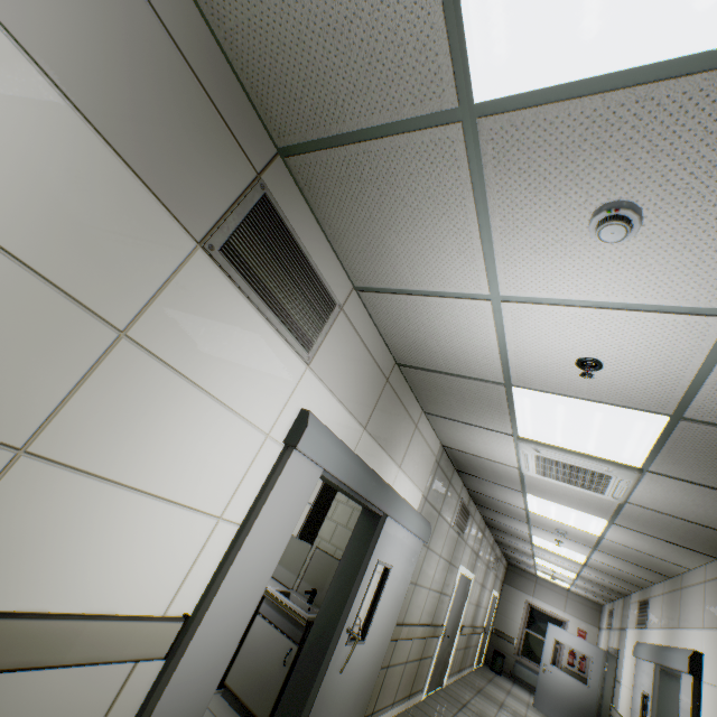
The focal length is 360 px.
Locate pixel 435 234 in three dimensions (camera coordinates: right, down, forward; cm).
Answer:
(40, -64, 186)

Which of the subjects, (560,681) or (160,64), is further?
(560,681)

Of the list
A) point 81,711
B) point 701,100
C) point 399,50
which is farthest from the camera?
point 81,711

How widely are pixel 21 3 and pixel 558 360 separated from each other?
9.07 feet

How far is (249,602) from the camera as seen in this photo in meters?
2.11

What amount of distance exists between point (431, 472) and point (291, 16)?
14.9ft

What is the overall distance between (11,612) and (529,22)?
2.50 meters

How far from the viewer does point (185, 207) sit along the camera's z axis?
1.52 meters

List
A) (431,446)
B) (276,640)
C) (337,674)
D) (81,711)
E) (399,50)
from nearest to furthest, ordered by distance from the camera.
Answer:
(399,50) → (81,711) → (337,674) → (276,640) → (431,446)

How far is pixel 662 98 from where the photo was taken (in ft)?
3.48

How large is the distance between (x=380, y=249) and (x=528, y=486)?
4.05 meters

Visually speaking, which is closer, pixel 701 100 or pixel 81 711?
pixel 701 100

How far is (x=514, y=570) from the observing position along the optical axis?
13477 mm

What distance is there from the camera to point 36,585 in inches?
51.2

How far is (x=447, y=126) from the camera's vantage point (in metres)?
1.38

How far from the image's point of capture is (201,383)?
1.72m

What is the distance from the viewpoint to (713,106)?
103cm

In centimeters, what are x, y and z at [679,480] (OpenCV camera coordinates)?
(258, 98, 288)

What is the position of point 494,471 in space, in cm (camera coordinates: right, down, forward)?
(181, 149, 476)

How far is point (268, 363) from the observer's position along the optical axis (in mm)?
2049

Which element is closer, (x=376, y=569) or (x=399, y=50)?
(x=399, y=50)

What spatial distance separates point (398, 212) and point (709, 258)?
1287mm

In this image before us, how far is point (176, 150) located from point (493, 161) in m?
1.28
